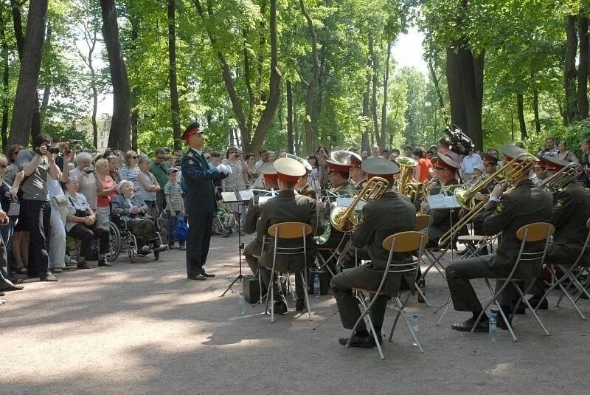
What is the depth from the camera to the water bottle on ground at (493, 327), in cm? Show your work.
Opposite edges: (492, 312), (493, 342)
Physical size across the view ≈ 27.9 cm
Size in the image = sqrt((493 - 492)^2 + (342 - 312)^2) = 30 px
Focal length ≈ 780 px
Depth = focal length * physical size / size in the image = 780 * 27.9 / 30 = 725.4 cm
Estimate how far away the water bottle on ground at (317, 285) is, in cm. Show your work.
Opposite edges: (316, 271), (317, 297)
Physical size across the view ≈ 33.3 cm
Size in the image = sqrt((317 - 316)^2 + (297 - 271)^2) = 26 px
Depth = focal length * physical size / size in the image = 780 * 33.3 / 26 = 999.0 cm
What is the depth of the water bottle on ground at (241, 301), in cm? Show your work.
Opposite edges: (240, 291), (243, 314)
Physical size across the view ≈ 27.6 cm
Size in the image = sqrt((243 - 240)^2 + (314 - 291)^2) = 23 px
Depth = focal length * physical size / size in the image = 780 * 27.6 / 23 = 936.0 cm
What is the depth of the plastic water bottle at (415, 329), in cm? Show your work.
Opposite edges: (414, 312), (416, 345)
Physical size across the view ≈ 33.6 cm
Size in the image = sqrt((416 - 414)^2 + (345 - 312)^2) = 33 px
Depth = focal length * physical size / size in the image = 780 * 33.6 / 33 = 794.2 cm
